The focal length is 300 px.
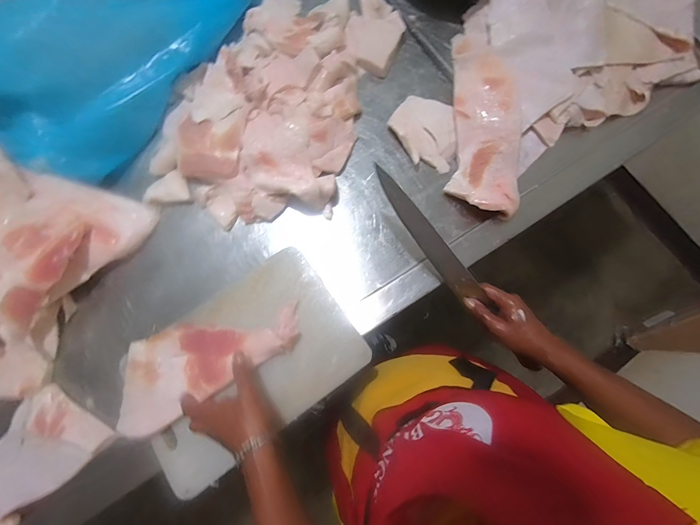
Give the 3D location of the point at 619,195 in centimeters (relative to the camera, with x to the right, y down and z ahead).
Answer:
(120.1, -29.8, 133.5)

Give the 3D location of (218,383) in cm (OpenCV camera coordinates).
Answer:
(-19.9, 18.2, 45.1)

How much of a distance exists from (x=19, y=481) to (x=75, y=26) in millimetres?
703

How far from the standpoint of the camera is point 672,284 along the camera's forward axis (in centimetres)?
131.5

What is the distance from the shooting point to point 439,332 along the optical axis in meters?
1.267

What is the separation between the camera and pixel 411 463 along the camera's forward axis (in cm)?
26.6

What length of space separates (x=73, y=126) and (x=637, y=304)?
6.491 ft

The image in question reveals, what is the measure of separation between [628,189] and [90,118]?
184.9 centimetres

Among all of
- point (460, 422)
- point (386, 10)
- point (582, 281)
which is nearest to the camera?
point (460, 422)

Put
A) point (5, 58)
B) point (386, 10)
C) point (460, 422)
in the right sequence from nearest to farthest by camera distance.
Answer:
1. point (460, 422)
2. point (5, 58)
3. point (386, 10)

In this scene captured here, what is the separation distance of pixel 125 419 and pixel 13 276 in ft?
0.918

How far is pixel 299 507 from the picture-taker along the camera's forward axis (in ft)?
1.130

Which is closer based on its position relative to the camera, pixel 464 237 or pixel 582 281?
pixel 464 237

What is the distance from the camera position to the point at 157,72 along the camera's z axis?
20.95 inches

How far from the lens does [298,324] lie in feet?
1.590

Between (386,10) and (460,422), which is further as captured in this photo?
(386,10)

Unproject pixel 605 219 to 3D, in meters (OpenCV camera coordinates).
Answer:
(1.170, -0.198, 1.372)

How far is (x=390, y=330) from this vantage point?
1275 millimetres

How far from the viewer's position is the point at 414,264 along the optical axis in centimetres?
53.1

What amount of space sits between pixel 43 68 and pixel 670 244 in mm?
2063

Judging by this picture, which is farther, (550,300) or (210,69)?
(550,300)

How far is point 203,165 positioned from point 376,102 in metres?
0.350

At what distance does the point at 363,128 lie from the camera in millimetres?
577
